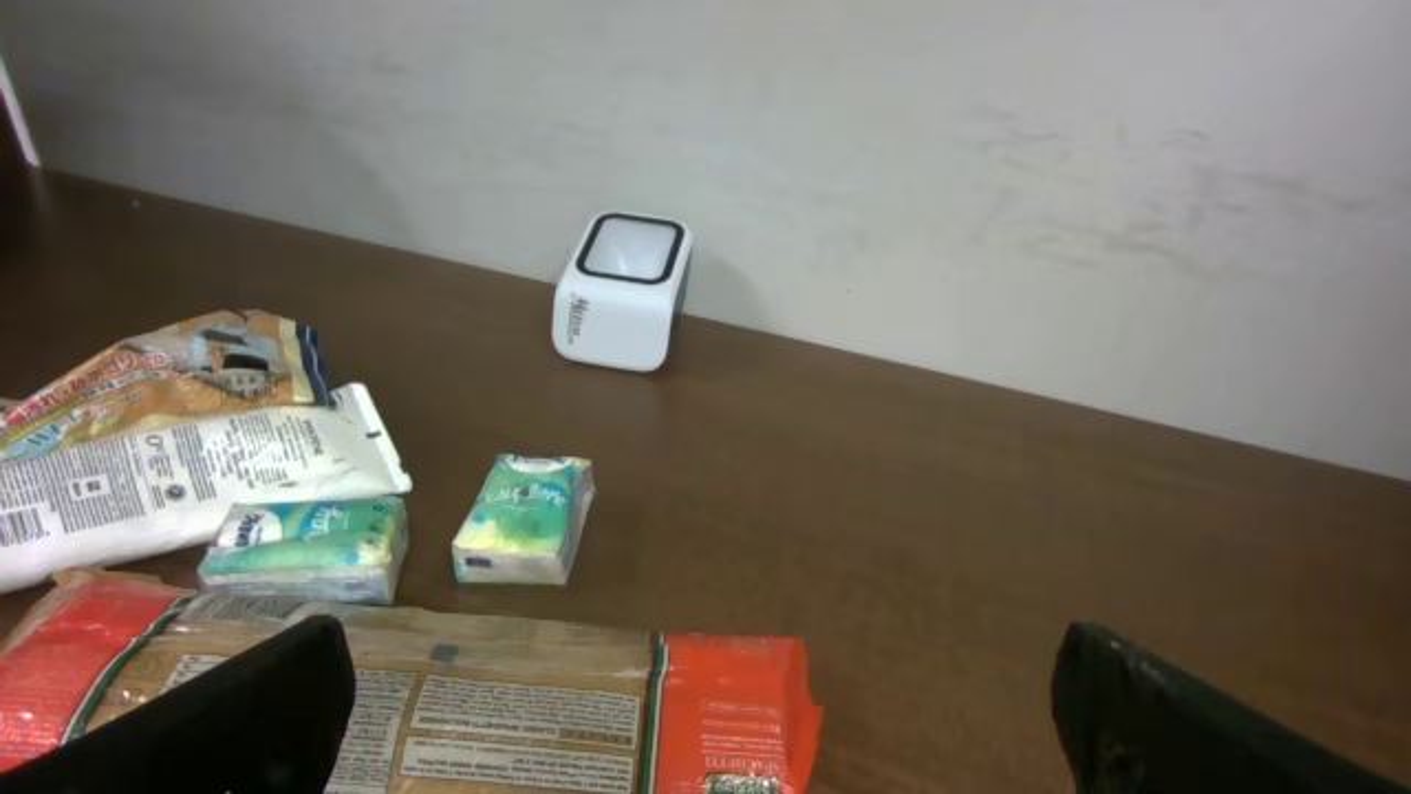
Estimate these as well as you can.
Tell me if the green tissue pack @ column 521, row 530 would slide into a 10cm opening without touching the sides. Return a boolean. true
